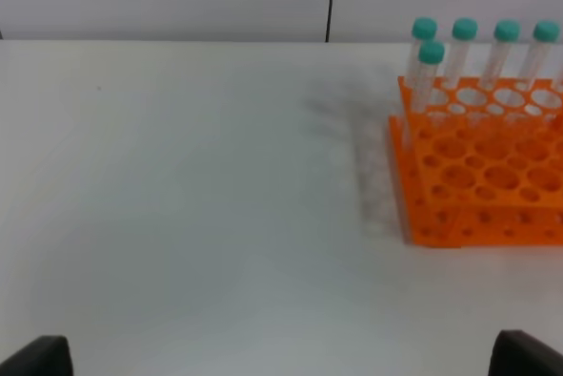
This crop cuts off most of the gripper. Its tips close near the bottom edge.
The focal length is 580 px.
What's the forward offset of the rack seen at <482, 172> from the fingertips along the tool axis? Around 356mm forward.
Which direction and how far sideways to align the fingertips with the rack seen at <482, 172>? Around 175mm right.
